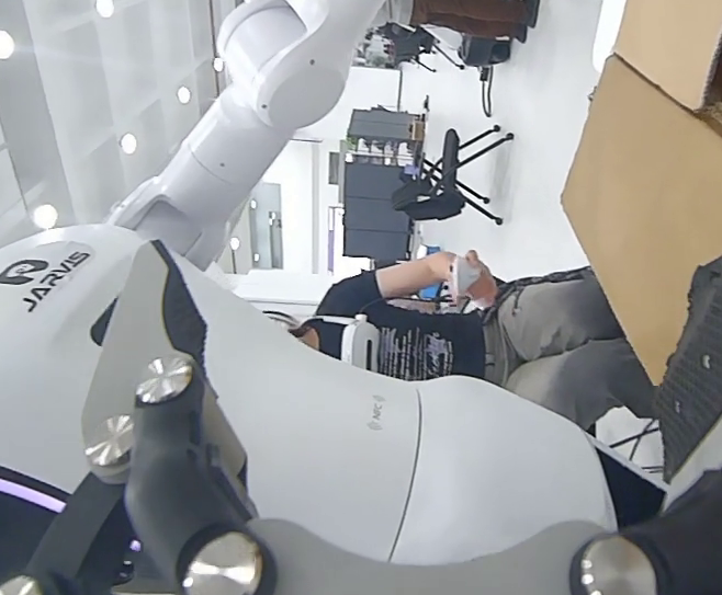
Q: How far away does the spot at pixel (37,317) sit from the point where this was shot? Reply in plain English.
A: Close to 402 mm.
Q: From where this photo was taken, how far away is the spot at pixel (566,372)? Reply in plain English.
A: I'd say 984 mm.
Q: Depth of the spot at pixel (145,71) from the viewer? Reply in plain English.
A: The spot at pixel (145,71) sits about 5959 mm away.
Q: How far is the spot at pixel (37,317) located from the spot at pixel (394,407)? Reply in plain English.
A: They're about 284 mm apart.
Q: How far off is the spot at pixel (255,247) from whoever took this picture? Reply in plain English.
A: Somewhere near 6428 mm.
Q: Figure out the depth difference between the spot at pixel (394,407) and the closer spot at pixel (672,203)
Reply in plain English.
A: Around 264 mm deeper.
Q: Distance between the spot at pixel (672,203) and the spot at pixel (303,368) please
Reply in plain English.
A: Estimated: 357 mm.
